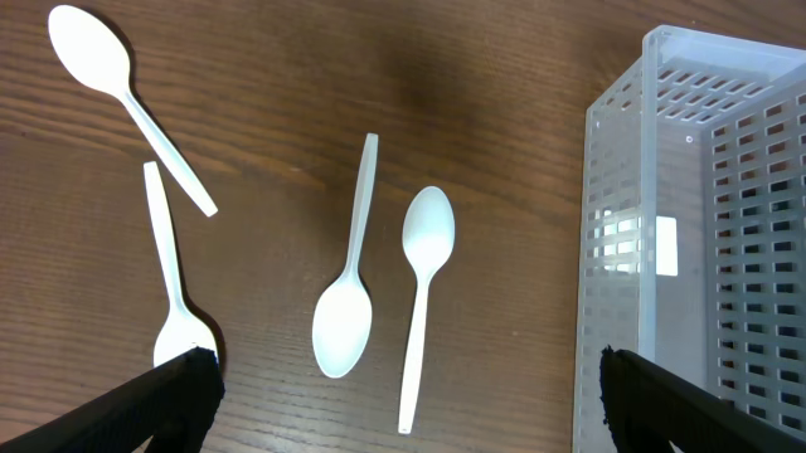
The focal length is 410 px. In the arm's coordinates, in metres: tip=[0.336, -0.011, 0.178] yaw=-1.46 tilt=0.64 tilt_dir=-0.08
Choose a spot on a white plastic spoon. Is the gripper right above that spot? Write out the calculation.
White plastic spoon: pixel (91, 50)
Going straight down, the gripper lands at: (365, 324)
Gap right in the image ≈ -0.193 m
Gap up in the image ≈ 0.183 m
Image right, in the arm's axes = (cos(yaw), sin(yaw)) = (cos(-1.46), sin(-1.46)) = (0.111, -0.994)
Image up, in the arm's axes = (-sin(yaw), cos(yaw)) = (0.994, 0.111)
Move = gap right × image right + gap up × image up = -0.193 × (0.111, -0.994) + 0.183 × (0.994, 0.111) = (0.160, 0.212) m
Target = tip + move = (0.336, -0.011) + (0.160, 0.212) = (0.496, 0.201) m
Distance to move = √(0.160² + 0.212²) = 0.266 m
Lined up (within 0.02 m)? 0.266 ≥ 0.02, so no
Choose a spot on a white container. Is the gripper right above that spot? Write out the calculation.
White container: pixel (693, 256)
Going straight down, the gripper lands at: (365, 324)
Gap right in the image ≈ 0.253 m
Gap up in the image ≈ 0.050 m
Image right, in the arm's axes = (cos(yaw), sin(yaw)) = (cos(-1.46), sin(-1.46)) = (0.111, -0.994)
Image up, in the arm's axes = (-sin(yaw), cos(yaw)) = (0.994, 0.111)
Move = gap right × image right + gap up × image up = 0.253 × (0.111, -0.994) + 0.050 × (0.994, 0.111) = (0.078, -0.246) m
Target = tip + move = (0.336, -0.011) + (0.078, -0.246) = (0.414, -0.257) m
Distance to move = √(0.078² + (-0.246)²) = 0.258 m
Lined up (within 0.02 m)? 0.258 ≥ 0.02, so no
